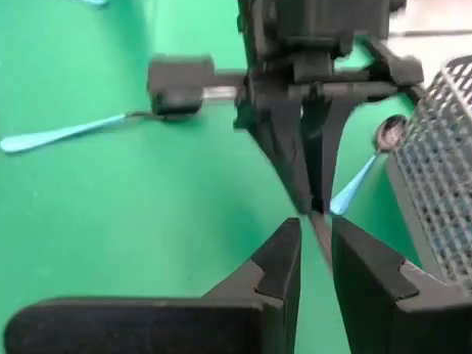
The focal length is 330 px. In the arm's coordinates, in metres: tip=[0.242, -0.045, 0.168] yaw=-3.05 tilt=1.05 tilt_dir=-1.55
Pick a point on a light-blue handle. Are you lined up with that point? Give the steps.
Light-blue handle: pixel (15, 143)
Spot straight below the gripper: (269, 348)
Error right in the picture ≈ -0.249 m
Error up in the picture ≈ 0.163 m
Picture right, in the arm's axes = (cos(yaw), sin(yaw)) = (cos(-3.05), sin(-3.05)) = (-0.996, -0.091)
Picture up, in the arm's axes = (-sin(yaw), cos(yaw)) = (0.091, -0.996)
Move = error right × picture right + error up × picture up = -0.249 × (-0.996, -0.091) + 0.163 × (0.091, -0.996) = (0.263, -0.140) m
Goal = tip + move = (0.242, -0.045) + (0.263, -0.140) = (0.505, -0.185) m
Distance to move = √(0.263² + (-0.140)²) = 0.298 m
Lined up (within 0.02 m)? 0.298 ≥ 0.02, so no
